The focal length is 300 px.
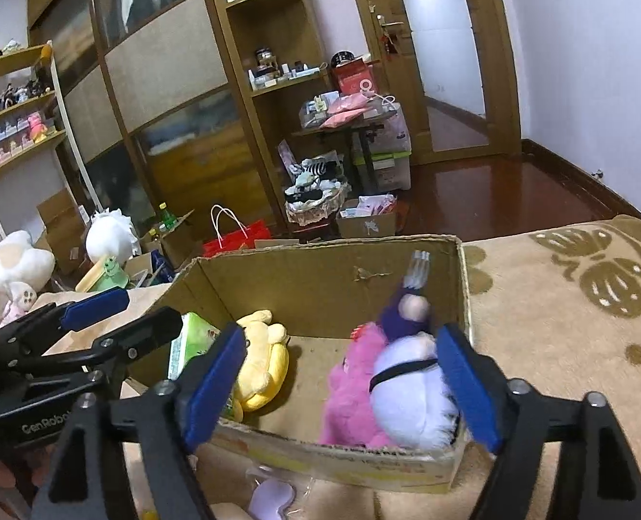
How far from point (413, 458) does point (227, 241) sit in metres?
0.916

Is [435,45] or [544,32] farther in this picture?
[435,45]

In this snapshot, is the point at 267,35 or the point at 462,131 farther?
the point at 462,131

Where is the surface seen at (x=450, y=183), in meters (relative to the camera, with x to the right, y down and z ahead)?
(0.725, -0.428, 1.511)

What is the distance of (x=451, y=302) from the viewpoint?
0.685 ft

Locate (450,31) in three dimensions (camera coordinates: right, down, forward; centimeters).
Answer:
(75.1, -136.0, 125.3)

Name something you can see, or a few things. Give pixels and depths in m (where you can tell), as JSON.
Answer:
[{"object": "white-and-purple plush", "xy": [409, 400]}, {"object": "yellow plush", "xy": [266, 361], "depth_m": 0.241}, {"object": "open cardboard box", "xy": [323, 280], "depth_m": 0.243}, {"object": "green-and-white tissue pack", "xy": [193, 337], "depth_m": 0.205}, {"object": "pink plush", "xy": [348, 400], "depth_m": 0.185}]

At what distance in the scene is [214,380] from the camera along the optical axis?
3.20 inches

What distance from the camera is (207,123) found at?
49.18 inches

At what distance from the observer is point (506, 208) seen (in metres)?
1.183

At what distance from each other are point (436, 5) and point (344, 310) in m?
1.903

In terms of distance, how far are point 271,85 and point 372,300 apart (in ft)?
3.679

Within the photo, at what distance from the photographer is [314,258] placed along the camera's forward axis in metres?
0.233

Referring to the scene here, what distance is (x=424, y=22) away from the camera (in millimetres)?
1257

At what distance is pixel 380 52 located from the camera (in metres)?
1.367

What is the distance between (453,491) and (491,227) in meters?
1.205

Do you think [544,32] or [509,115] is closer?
[544,32]

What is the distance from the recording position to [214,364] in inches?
3.37
